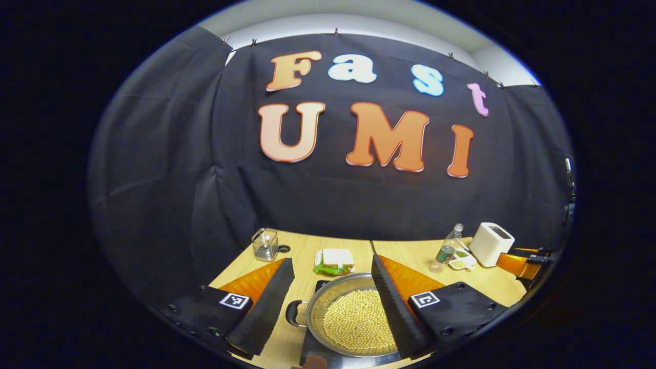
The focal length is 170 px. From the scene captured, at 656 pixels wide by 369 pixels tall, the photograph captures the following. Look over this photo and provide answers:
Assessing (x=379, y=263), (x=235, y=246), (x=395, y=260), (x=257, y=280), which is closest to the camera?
(x=257, y=280)

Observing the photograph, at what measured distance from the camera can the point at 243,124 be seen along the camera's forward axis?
2.327ft

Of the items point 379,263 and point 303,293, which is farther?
point 303,293

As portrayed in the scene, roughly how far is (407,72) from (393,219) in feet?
2.617

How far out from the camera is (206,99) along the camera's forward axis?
54.6 centimetres

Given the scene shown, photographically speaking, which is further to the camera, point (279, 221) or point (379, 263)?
point (279, 221)

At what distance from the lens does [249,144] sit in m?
0.735

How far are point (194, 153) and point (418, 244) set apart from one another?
1.166 m

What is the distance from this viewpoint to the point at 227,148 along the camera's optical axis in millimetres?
696

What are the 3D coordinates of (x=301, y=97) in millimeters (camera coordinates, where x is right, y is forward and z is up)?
(-114, 627, 443)

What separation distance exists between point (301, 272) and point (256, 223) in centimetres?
51.1

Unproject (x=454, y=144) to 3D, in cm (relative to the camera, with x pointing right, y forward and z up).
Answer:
(58.8, 56.3, 21.5)

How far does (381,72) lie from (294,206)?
83.8cm

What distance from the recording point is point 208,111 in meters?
0.580

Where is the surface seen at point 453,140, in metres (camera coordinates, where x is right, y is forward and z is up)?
(0.577, 0.559, 0.232)

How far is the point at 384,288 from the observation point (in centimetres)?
9.1

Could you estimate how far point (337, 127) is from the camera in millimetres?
639

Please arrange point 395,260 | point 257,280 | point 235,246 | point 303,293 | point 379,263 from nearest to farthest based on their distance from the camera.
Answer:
point 257,280, point 379,263, point 303,293, point 395,260, point 235,246

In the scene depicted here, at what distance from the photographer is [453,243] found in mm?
375

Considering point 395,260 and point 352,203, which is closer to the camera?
point 395,260

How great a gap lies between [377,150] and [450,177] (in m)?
0.394

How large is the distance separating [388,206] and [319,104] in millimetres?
600

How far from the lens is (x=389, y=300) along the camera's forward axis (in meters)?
0.074
